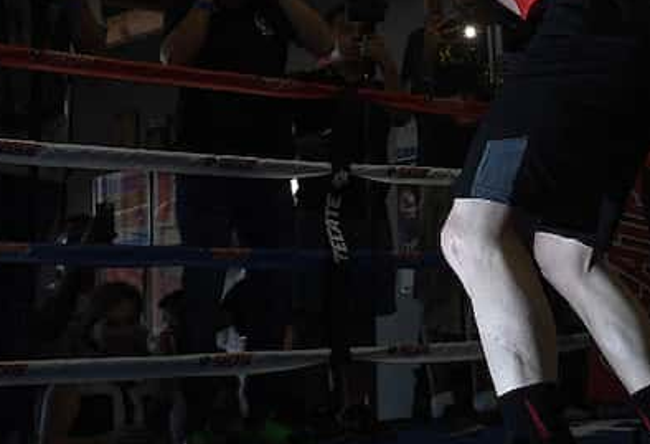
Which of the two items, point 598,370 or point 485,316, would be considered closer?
point 485,316

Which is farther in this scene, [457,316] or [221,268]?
[457,316]

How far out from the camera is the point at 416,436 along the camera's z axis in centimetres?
417

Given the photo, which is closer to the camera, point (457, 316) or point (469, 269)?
point (469, 269)

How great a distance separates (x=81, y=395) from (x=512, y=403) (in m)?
2.66

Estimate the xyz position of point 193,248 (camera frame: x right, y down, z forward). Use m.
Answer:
(-0.38, 0.08, 3.56)

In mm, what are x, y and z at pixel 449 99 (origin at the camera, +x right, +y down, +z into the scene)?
(436, -428, 4315)

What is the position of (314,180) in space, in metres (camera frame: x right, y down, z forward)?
(-0.04, -0.15, 4.35)

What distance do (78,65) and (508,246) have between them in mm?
1822

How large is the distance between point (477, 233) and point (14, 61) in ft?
5.87

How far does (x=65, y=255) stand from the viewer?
3194mm

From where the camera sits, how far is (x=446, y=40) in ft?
16.1

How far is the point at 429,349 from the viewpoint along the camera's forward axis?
3.88m

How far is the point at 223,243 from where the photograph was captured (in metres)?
3.93

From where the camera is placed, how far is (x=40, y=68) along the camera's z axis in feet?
10.8

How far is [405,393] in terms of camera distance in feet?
27.4

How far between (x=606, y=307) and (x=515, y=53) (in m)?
0.43

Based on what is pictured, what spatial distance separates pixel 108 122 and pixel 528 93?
960 cm

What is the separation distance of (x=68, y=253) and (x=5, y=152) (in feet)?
1.00

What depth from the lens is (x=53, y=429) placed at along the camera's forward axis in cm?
388

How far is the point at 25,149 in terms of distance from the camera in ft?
10.4

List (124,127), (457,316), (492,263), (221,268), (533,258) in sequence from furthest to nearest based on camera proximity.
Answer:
(124,127), (457,316), (221,268), (533,258), (492,263)

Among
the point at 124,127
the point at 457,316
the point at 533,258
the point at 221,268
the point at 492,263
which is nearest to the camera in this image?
the point at 492,263
